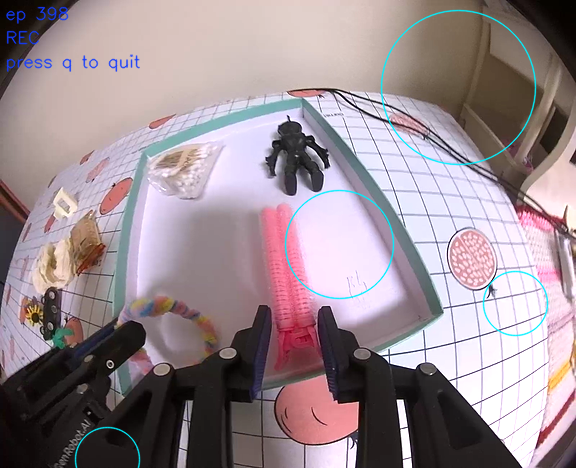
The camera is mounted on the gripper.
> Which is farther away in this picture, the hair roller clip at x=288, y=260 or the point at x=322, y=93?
point at x=322, y=93
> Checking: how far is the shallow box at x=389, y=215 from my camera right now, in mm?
151
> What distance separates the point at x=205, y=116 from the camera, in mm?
300
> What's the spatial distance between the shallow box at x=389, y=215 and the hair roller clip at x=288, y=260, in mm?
82
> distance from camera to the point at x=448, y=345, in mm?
126
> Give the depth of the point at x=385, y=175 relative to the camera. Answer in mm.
202
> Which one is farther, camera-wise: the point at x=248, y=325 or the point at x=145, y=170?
point at x=145, y=170
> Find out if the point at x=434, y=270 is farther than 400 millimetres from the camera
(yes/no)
no
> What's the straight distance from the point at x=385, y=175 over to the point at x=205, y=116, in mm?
301
